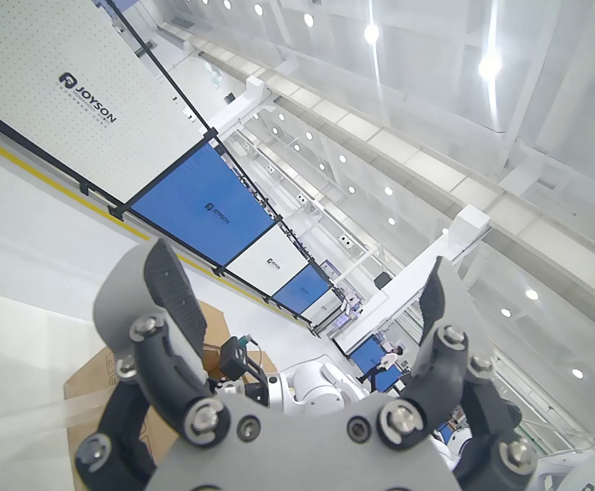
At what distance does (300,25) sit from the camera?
9637 millimetres

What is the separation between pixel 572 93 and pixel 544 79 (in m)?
0.694

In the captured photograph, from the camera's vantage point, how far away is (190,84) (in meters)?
12.343

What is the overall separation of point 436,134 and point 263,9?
8.609 metres

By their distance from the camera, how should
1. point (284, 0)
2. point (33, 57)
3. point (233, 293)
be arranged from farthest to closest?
1. point (284, 0)
2. point (233, 293)
3. point (33, 57)

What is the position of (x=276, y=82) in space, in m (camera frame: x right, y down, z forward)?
(-1.011, -7.641, 12.035)

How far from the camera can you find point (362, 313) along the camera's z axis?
7.830m

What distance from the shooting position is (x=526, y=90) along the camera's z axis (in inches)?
222.58

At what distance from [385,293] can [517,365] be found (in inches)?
234.59

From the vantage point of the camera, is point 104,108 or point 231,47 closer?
point 104,108

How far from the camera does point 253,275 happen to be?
4069 mm

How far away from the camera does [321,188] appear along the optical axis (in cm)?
1143.3

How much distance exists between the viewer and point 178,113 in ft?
7.009

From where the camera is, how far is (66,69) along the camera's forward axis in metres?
1.594

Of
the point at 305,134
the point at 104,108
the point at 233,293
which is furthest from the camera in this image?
the point at 305,134

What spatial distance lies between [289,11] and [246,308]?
1135.4 cm

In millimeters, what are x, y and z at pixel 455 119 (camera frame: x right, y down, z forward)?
(4812, -3863, 7656)

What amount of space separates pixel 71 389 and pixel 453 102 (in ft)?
32.053

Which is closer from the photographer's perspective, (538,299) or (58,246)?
(58,246)

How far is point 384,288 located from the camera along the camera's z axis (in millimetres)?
7996

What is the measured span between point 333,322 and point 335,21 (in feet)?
32.219

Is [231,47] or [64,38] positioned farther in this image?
[231,47]

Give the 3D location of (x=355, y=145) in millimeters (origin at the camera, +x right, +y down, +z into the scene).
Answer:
(2309, -3989, 10288)
